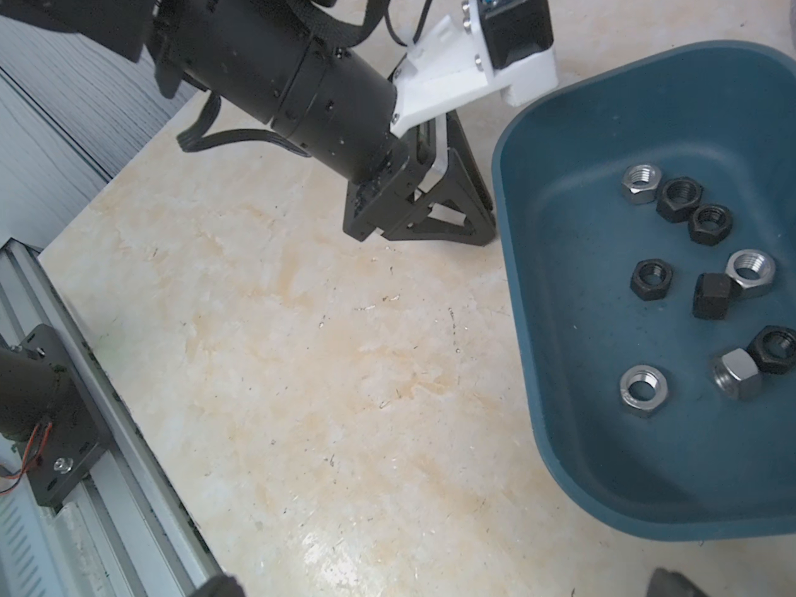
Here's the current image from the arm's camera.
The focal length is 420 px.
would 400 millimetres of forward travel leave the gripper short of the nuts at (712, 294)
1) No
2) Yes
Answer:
1)
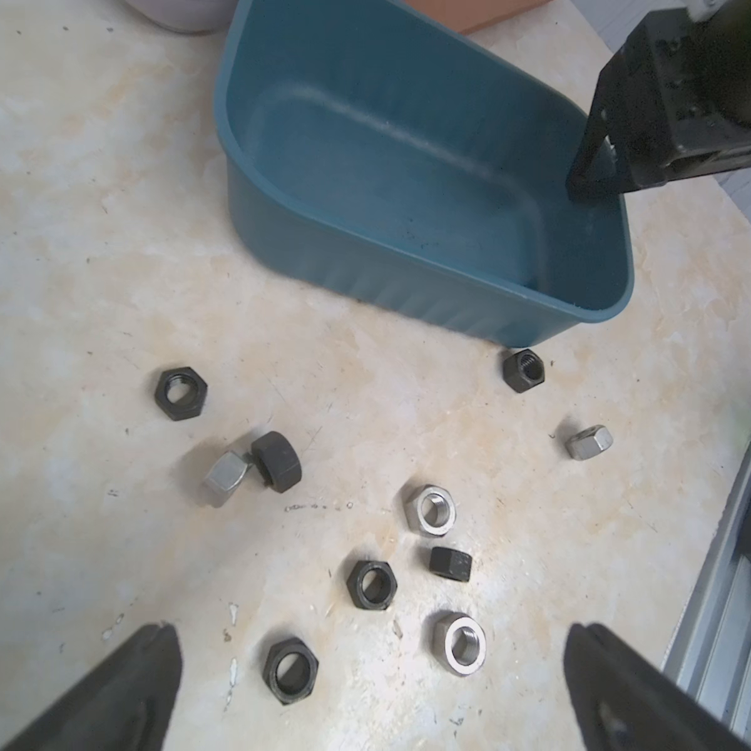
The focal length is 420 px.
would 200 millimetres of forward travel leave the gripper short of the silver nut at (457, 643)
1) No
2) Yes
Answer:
1)
